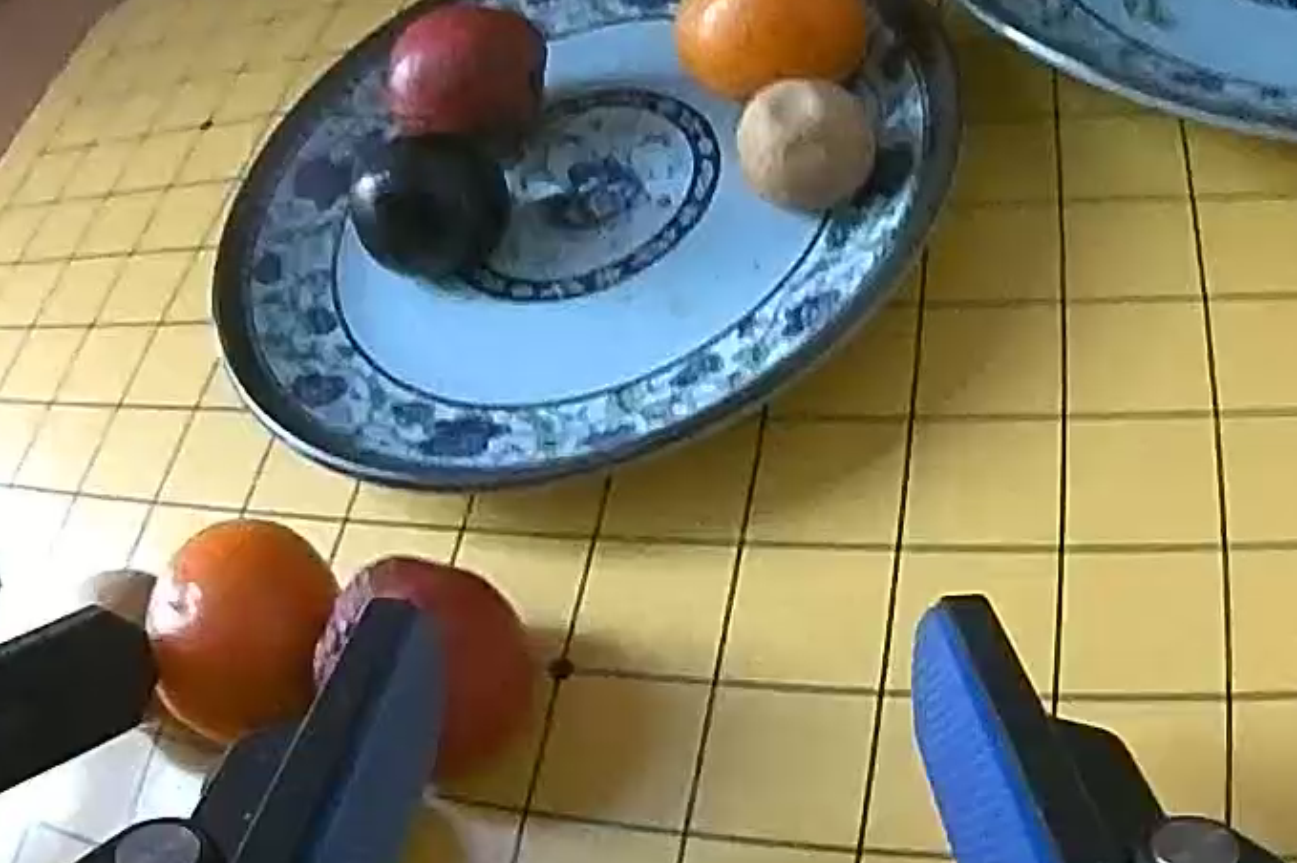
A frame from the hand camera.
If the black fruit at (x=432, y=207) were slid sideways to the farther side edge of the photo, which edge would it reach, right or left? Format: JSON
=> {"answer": "right"}
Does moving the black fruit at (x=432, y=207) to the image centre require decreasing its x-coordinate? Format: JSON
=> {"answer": "no"}
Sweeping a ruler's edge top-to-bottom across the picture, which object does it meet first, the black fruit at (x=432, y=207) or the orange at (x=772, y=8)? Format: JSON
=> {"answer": "the orange"}
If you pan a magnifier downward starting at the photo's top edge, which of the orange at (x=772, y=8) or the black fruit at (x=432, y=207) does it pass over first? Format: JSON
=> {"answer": "the orange"}
